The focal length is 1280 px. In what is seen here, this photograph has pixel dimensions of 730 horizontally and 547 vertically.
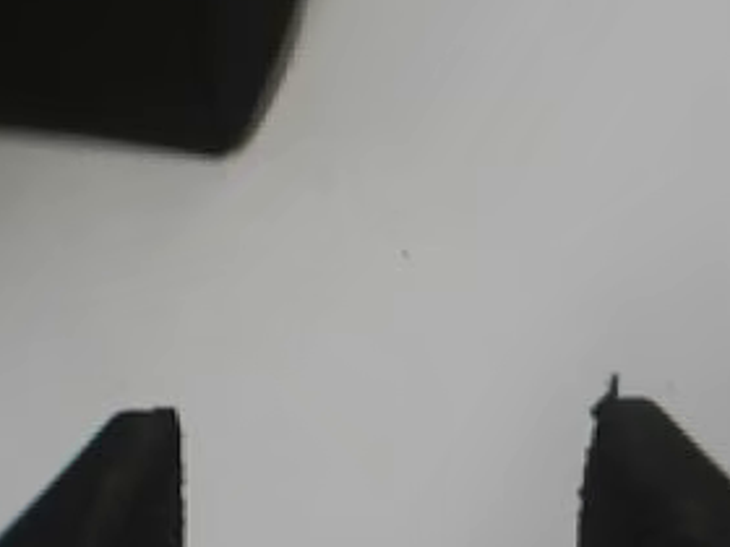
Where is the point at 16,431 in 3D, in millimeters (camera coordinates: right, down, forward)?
(-112, 51, 420)

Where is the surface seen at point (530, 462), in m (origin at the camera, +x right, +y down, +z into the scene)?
(0.053, 0.061, 0.410)

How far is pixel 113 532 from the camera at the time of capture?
0.309ft

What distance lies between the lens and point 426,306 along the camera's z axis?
0.439 meters

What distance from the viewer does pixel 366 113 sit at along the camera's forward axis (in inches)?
18.95

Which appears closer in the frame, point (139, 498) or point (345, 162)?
point (139, 498)

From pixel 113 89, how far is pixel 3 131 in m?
0.053

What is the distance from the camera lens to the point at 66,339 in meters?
0.435

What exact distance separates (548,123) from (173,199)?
142 mm

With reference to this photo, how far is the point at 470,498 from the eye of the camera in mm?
404

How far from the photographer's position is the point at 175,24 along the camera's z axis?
44.0 cm

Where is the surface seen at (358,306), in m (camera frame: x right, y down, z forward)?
(-0.002, 0.011, 0.440)

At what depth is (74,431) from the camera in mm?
419

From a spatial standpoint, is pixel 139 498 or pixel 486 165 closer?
pixel 139 498

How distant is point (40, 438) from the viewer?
1.371ft

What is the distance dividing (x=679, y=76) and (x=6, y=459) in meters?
0.280

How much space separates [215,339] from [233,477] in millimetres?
50

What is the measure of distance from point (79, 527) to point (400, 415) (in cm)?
32.8

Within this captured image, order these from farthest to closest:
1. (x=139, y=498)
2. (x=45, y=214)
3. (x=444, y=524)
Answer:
(x=45, y=214), (x=444, y=524), (x=139, y=498)

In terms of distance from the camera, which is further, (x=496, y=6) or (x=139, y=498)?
(x=496, y=6)

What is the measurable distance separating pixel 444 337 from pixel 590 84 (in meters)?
0.123

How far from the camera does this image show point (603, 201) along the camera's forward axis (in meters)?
0.459

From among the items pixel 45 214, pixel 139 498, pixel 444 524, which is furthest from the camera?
pixel 45 214
